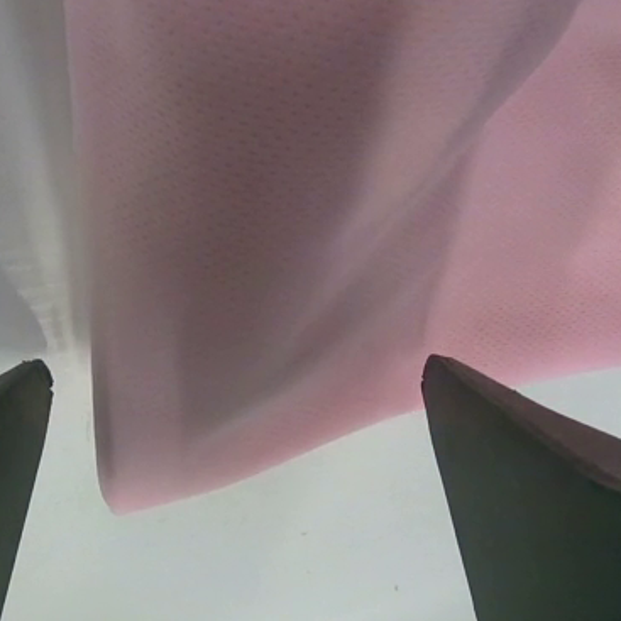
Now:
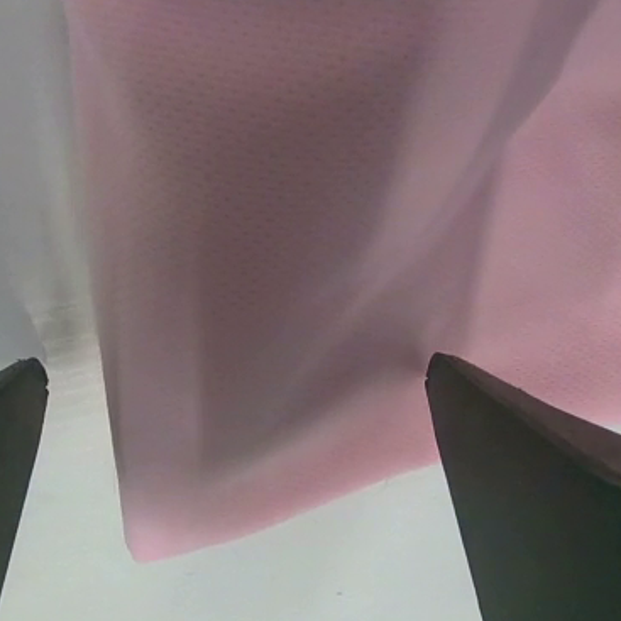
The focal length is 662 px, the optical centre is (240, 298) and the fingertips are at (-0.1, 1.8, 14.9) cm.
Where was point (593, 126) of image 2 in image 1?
[597, 70]
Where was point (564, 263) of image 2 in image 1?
[555, 206]
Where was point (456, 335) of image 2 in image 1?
[442, 288]
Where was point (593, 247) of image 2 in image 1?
[582, 196]
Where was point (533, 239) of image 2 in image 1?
[528, 181]
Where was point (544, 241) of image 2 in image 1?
[537, 183]
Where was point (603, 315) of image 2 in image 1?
[584, 264]
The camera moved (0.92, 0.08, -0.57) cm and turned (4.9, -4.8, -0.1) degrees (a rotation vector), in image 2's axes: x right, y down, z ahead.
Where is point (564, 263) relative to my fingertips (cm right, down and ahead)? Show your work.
Match in image 1: (555, 206)
Lens distortion: small
With the camera's turn undone = (555, 206) rotated by (-4.9, 4.8, 0.1) degrees = (623, 261)
Shift in x = 623 − 564 = 59 px
Pixels from centre = 623 − 240 = 383 px
Depth = (focal length × move right − pixels from centre × move ahead) ÷ shift = (662 × 0.92 − 383 × (-0.57)) ÷ 59 = (609.04 − (-218.31)) ÷ 59 = 827.35 ÷ 59 = 14.0 cm
Right of the camera = (x − centre x) × depth ÷ focal length = (564 − 240) × 14.0 ÷ 662 = 6.9 cm
Down from the camera = (y − centre y) × depth ÷ focal length = (263 − 298) × 14.0 ÷ 662 = -0.7 cm
From the fingertips = (right, down, depth) − fingertips = (6.9, -0.7, 14.0) − (-0.1, 1.8, 14.9) = (7.0, -2.5, -0.9) cm
Between the fingers? no
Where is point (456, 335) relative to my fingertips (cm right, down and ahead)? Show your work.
Match in image 1: (442, 288)
Lens distortion: small
With the camera's turn undone = (442, 288) rotated by (-4.9, 4.8, 0.1) degrees = (505, 346)
Shift in x = 505 − 456 = 49 px
Pixels from centre = 505 − 240 = 265 px
Depth = (focal length × move right − pixels from centre × move ahead) ÷ shift = (662 × 0.92 − 265 × (-0.57)) ÷ 49 = (609.04 − (-151.05)) ÷ 49 = 760.09 ÷ 49 = 15.5 cm
Right of the camera = (x − centre x) × depth ÷ focal length = (456 − 240) × 15.5 ÷ 662 = 5.1 cm
Down from the camera = (y − centre y) × depth ÷ focal length = (335 − 298) × 15.5 ÷ 662 = 0.9 cm
From the fingertips = (right, down, depth) − fingertips = (5.1, 0.9, 15.5) − (-0.1, 1.8, 14.9) = (5.2, -0.9, 0.6) cm
Between the fingers? no
